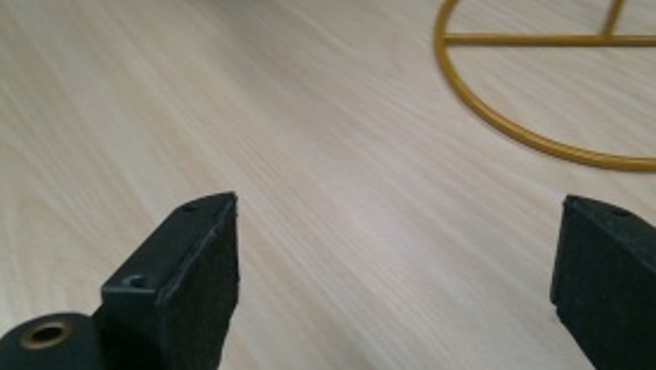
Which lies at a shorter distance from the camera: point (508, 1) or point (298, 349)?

point (298, 349)

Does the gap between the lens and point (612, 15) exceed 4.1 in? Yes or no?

yes

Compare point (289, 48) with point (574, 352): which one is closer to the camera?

point (574, 352)

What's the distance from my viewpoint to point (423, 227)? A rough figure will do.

approx. 7 in

